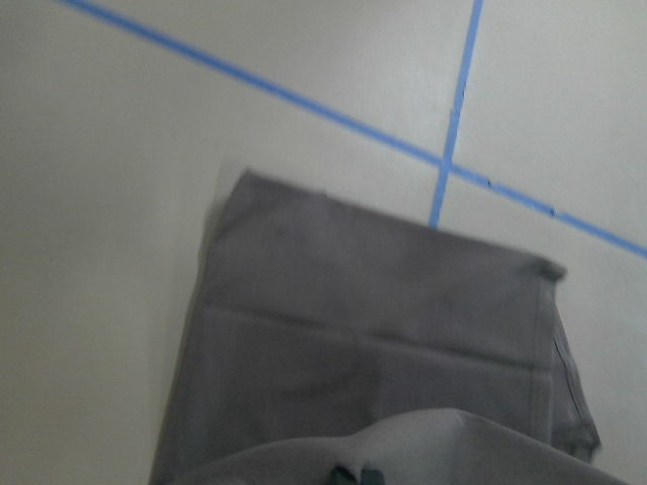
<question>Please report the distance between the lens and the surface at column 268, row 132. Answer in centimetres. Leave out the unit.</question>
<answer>39.3</answer>
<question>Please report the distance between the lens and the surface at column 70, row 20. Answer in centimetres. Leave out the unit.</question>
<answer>36.0</answer>
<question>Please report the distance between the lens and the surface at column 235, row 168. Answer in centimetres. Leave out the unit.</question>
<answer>37.9</answer>
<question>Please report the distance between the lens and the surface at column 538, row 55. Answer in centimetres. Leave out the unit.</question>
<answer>50.8</answer>
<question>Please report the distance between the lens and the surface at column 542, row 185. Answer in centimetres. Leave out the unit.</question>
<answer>47.4</answer>
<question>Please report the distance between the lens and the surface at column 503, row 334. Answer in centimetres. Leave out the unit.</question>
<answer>42.7</answer>
